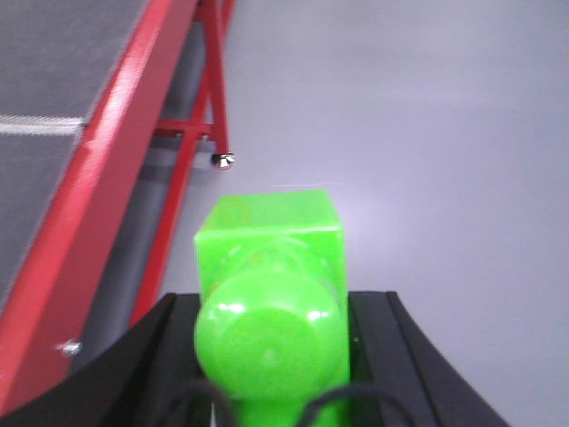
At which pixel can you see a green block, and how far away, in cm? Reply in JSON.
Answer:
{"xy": [271, 238], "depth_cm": 10.8}

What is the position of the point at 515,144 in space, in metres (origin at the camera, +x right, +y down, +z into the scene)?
(0.811, -0.243, 1.606)

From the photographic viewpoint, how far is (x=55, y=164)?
485 mm

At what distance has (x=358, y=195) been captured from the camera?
4.759 feet

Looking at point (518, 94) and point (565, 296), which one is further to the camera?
point (518, 94)

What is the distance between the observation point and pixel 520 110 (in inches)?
67.01

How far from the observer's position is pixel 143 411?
87 mm

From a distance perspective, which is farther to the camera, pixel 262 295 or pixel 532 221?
pixel 532 221

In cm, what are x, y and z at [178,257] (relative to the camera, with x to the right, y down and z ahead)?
(-30.7, 12.7, 129.7)

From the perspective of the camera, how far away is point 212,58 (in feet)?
3.740

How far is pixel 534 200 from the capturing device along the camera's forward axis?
1.474 metres

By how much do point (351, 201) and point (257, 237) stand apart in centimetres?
134.9

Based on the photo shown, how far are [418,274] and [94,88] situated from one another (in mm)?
1032

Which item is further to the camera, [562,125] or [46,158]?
[562,125]

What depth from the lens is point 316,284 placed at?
0.317ft

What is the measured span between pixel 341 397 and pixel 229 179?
1390 mm

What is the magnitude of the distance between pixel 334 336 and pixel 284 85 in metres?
1.719

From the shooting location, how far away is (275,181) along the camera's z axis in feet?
4.819
